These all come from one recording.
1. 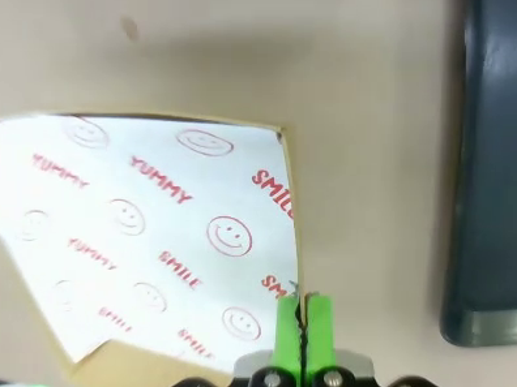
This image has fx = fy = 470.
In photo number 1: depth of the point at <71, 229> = 16.7 centimeters.
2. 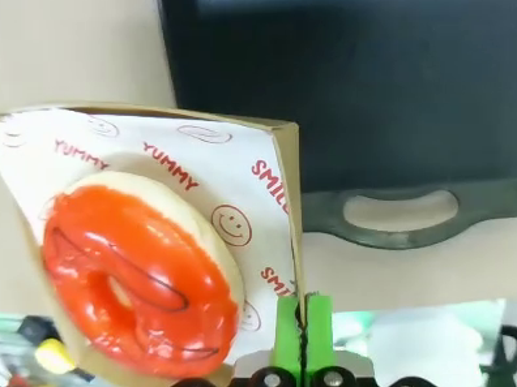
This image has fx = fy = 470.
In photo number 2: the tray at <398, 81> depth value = 29.5 centimeters.
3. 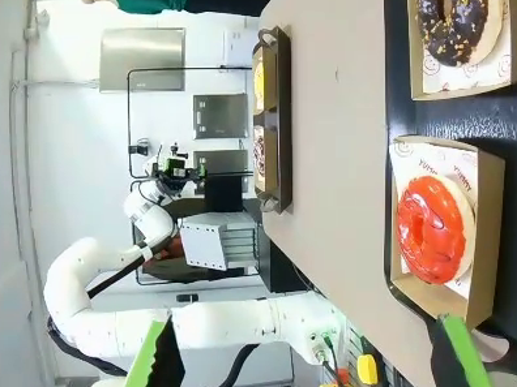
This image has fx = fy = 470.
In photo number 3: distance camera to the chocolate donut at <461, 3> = 30.4 centimeters.
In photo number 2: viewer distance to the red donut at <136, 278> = 14.3 centimeters.
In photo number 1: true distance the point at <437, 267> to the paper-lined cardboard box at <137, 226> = 26.7 centimeters.
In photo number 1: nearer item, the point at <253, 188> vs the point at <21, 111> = The point at <253, 188>.
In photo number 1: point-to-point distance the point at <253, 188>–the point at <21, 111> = 28.9 centimeters.
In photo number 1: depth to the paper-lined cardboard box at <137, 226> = 15.7 centimeters.
